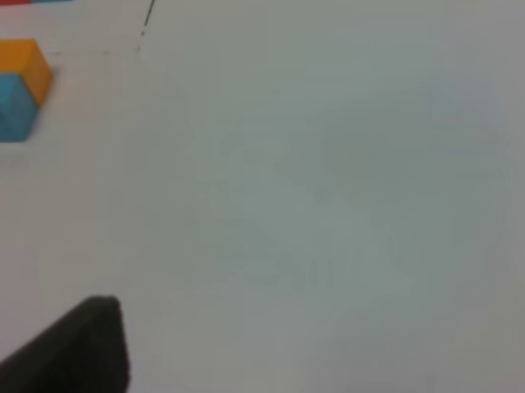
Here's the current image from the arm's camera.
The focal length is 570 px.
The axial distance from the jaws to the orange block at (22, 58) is 31 cm.
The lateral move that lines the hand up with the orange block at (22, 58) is 20 cm to the left.
